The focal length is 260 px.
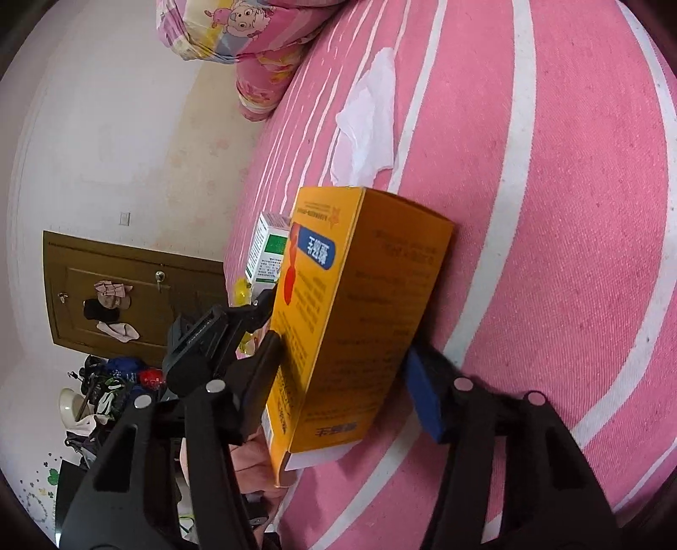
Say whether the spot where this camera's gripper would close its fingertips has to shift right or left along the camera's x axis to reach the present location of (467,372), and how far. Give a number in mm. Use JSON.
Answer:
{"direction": "right", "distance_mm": 47}

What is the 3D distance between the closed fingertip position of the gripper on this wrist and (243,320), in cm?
11.3

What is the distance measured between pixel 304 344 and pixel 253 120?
1274 millimetres

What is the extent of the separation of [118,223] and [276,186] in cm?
158.2

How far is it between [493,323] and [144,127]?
1914 millimetres

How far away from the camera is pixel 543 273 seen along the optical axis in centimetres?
6.5

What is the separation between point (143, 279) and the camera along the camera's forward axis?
4.524 ft

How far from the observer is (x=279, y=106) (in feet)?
2.463

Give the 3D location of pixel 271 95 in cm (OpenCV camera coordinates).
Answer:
(-22.6, -59.3, 71.3)

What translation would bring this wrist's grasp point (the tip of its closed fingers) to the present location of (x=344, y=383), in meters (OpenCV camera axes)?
(0.001, 0.007, -0.034)

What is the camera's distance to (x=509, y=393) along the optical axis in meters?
0.068

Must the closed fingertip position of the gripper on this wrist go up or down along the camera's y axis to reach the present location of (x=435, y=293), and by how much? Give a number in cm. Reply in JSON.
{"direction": "up", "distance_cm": 2.7}

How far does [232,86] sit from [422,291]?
1.834 meters

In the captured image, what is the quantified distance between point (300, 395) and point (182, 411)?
0.157ft

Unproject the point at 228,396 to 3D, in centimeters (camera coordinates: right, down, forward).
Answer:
(-3.6, 4.0, 7.2)

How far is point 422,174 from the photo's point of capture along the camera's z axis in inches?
4.69

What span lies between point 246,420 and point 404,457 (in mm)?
80

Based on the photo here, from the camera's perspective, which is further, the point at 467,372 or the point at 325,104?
the point at 325,104

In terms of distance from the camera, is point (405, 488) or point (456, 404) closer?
point (456, 404)

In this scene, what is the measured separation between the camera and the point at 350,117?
20.9 centimetres

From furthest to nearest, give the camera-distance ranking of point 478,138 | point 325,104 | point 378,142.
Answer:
point 325,104 > point 378,142 > point 478,138

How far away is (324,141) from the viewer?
0.863 ft

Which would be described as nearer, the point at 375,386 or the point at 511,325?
the point at 511,325

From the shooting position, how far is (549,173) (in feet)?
0.206

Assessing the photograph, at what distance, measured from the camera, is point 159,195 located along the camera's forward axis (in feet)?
4.337

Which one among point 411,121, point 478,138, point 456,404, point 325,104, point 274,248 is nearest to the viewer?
point 456,404

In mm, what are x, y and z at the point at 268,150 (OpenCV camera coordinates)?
(-197, -341, 658)
